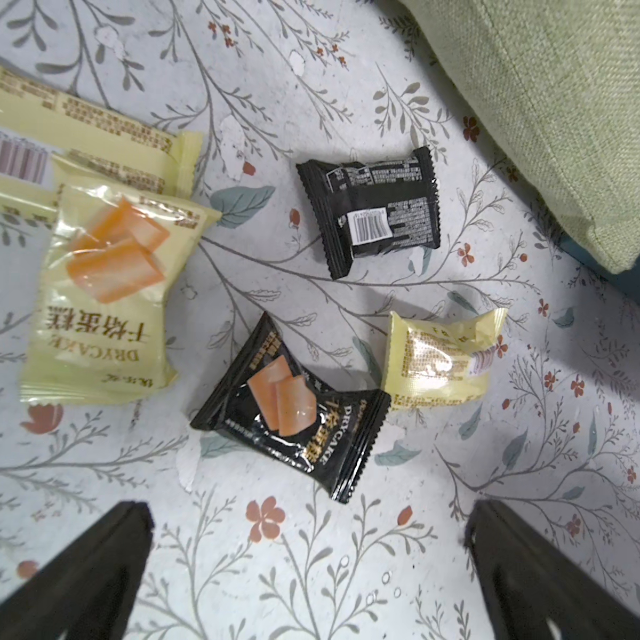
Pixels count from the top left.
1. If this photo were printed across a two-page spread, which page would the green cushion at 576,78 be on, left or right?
Right
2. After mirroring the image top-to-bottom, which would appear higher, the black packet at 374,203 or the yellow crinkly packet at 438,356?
The yellow crinkly packet
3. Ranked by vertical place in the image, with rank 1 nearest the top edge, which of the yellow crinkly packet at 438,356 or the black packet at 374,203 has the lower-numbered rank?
The black packet
